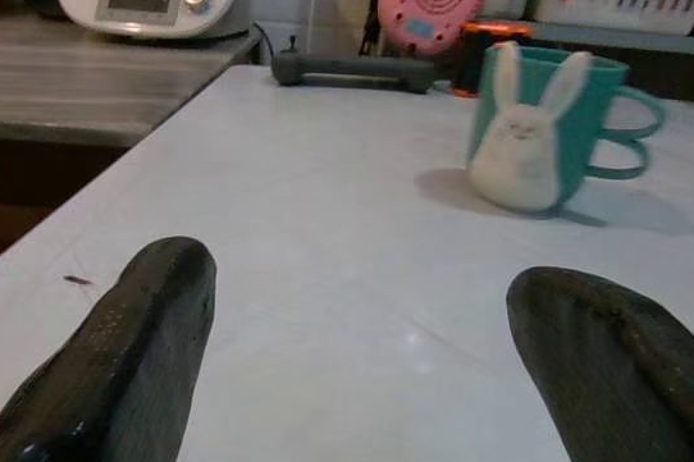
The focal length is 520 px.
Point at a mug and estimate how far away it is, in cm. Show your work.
Location: (546, 99)
Endpoints: (477, 118), (646, 147)
Span in pixels = sqrt((646 - 477)**2 + (147 - 118)**2) = 171 px
Actual span ~ 9.9 cm
Distance = focal length * actual span / span in pixels = 520 * 9.9 / 171 = 30.1 cm
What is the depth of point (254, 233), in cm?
28.6
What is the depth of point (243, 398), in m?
0.178
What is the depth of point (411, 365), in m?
0.200
